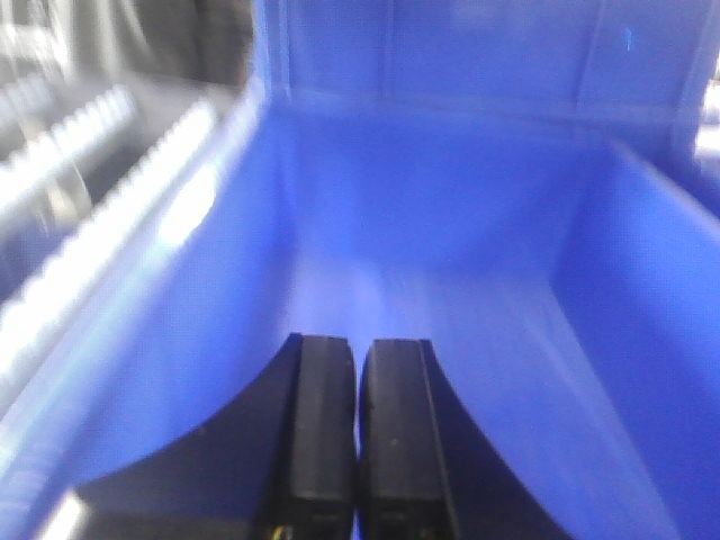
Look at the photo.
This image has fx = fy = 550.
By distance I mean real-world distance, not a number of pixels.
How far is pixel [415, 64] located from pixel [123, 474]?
521 millimetres
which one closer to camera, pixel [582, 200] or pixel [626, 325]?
Pixel [626, 325]
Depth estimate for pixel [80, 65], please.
1063 millimetres
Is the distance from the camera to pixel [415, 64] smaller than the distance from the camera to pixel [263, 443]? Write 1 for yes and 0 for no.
0
